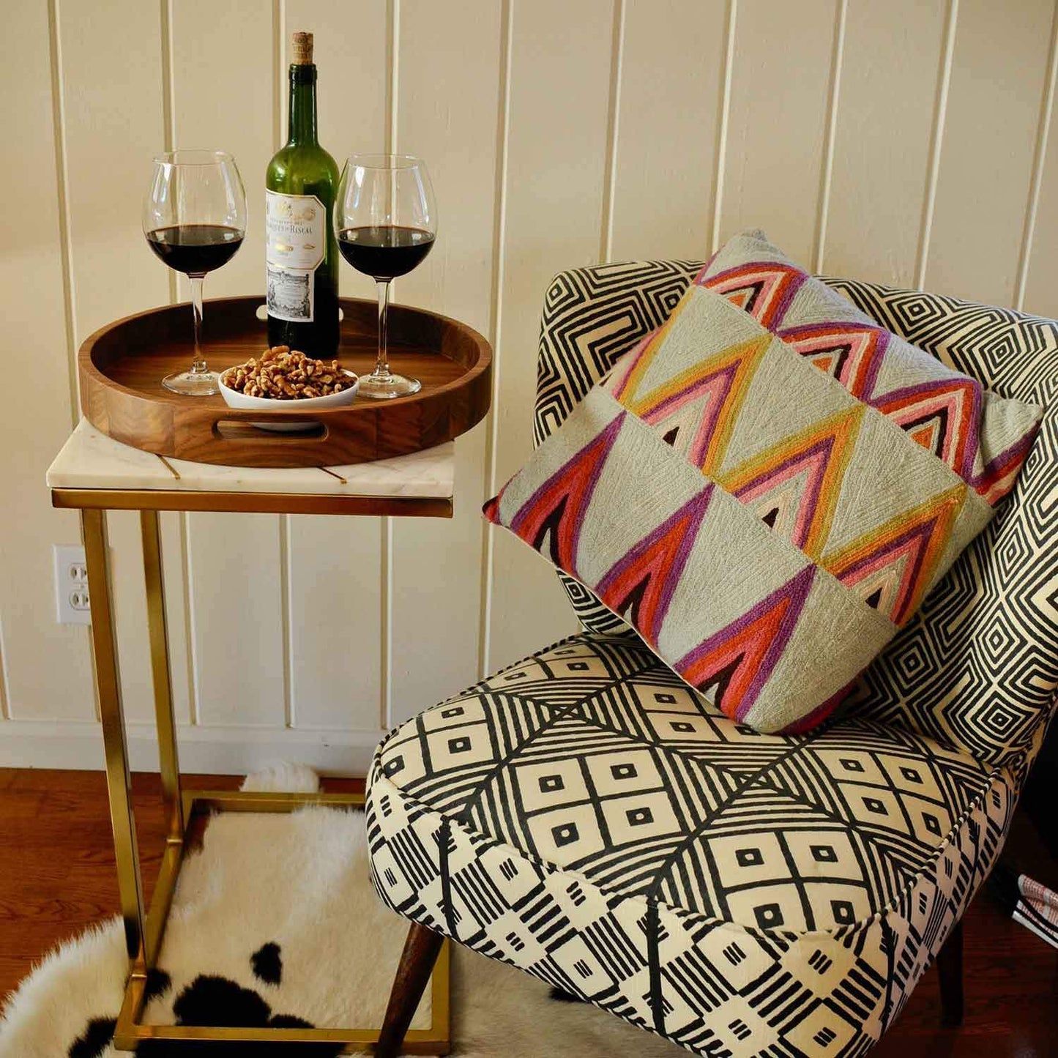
Query: Now find how far the embroidered throw pillow @ <761, 501> is from the wine glass @ <194, 235>. Answer in metres.
Result: 0.6 metres
Query: What depth would a depth sensor at the camera report for the outlet cover plate, in metres?
Result: 2.5 metres
Query: depth from camera for the wine glass @ <194, 235>
Answer in metres.
Result: 1.9 metres
